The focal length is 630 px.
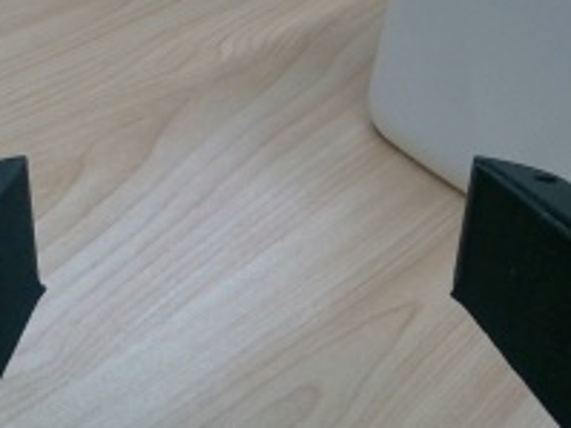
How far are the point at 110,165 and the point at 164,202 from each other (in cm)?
3.0

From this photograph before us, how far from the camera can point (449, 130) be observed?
249 millimetres

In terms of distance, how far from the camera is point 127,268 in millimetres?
213

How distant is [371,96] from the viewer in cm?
27.0

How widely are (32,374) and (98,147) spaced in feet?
0.338

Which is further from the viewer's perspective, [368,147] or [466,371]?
[368,147]

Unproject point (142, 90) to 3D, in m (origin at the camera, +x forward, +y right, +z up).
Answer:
(0.280, -0.066, 0.057)

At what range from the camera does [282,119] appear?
0.280m

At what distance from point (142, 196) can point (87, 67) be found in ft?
0.296

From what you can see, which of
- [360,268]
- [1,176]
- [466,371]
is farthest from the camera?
[360,268]

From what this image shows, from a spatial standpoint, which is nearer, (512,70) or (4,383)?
(4,383)

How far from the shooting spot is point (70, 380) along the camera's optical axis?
0.182 meters

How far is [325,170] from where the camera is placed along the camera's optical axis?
26.1 cm

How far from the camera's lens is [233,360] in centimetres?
19.7

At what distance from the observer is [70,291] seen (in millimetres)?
203

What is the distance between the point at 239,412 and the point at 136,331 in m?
0.041

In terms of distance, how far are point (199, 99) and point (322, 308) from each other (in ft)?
0.391

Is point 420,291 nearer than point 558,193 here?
No

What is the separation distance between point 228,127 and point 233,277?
0.080 metres

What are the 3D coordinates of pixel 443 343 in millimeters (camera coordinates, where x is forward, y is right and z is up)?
(213, 50, -42)

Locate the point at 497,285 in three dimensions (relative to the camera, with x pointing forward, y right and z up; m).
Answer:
(0.101, 0.032, -0.011)

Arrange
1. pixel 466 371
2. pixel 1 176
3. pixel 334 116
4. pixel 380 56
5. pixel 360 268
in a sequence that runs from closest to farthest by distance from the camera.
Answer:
pixel 1 176
pixel 466 371
pixel 360 268
pixel 380 56
pixel 334 116

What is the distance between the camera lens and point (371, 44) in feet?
1.089
